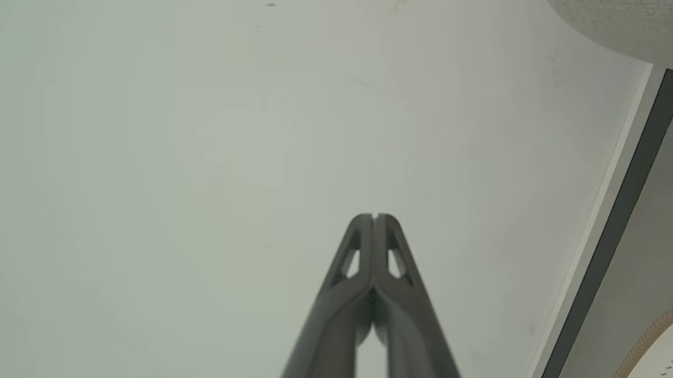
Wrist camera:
30 cm: is the spot at pixel (495, 289) farther than that from the camera? (Y/N)
Y
Give me the range from the camera to the spot at pixel (517, 280). Use centimeters.
~66.4 cm
Depth estimate for the spot at pixel (157, 170), please. Use centimeters.
~60.7 cm
Let me know the depth of the spot at pixel (594, 352). Use centimeters.
~67.9 cm
How far does the spot at pixel (174, 28) lie from the point of view of this shot? Use centimeters.
~52.5 cm
quick check: the spot at pixel (193, 73) or the spot at pixel (102, 249) closer to cam?
the spot at pixel (193, 73)
